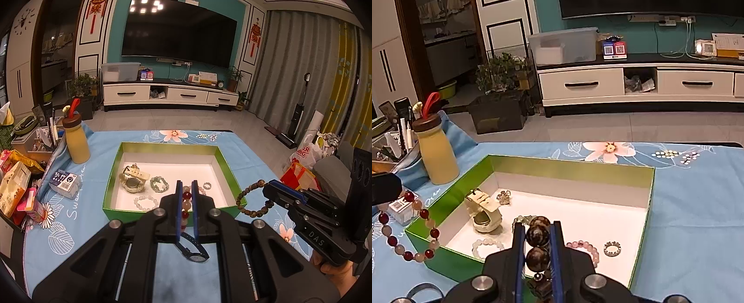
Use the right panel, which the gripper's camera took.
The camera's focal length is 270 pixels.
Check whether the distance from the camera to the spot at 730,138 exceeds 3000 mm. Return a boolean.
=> false
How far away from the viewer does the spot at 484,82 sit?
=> 201.4 cm
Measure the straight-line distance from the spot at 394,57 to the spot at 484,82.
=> 129.5 cm
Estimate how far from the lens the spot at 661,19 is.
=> 179.6 cm
